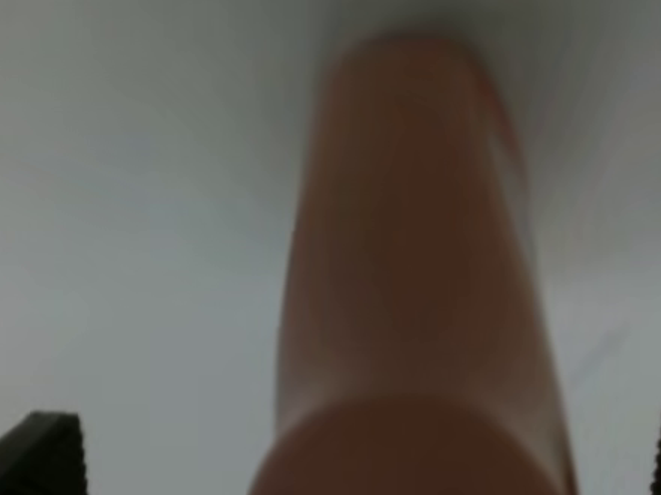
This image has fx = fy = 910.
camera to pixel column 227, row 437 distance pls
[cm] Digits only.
16
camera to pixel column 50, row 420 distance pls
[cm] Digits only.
12
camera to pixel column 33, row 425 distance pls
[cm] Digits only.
12
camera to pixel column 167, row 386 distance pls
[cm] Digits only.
16
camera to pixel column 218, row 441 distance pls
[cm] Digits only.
16
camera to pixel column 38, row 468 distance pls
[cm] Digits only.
11
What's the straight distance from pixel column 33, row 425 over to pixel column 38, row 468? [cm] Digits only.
1
